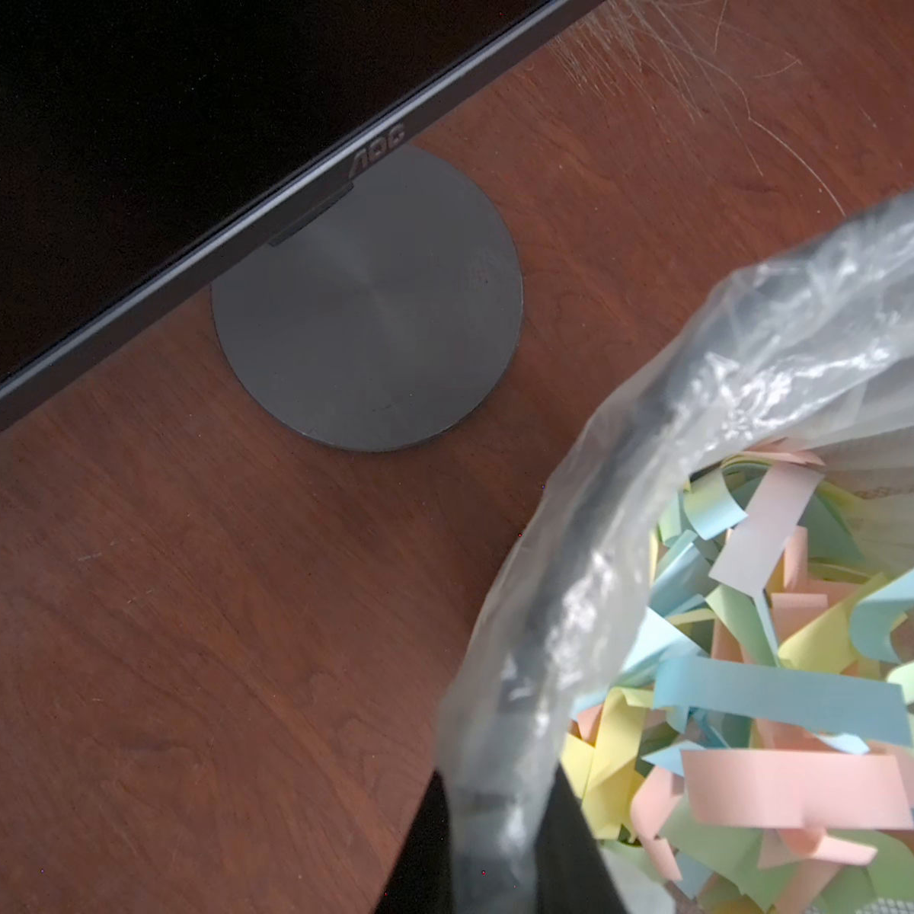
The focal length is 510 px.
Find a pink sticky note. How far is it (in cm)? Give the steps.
Pixel: (749, 788)
Endpoints: (685, 788), (903, 790)
Apparent span = sqrt((903 - 685)**2 + (790 - 788)**2) = 218 px
Physical span ~ 6.6 cm
Depth = focal length * physical span / apparent span = 510 * 6.6 / 218 = 15.4 cm
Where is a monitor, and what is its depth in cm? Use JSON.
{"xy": [43, 163], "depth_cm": 12.1}
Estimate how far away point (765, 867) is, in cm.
19.7
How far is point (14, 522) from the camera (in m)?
0.294
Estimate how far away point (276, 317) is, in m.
0.316
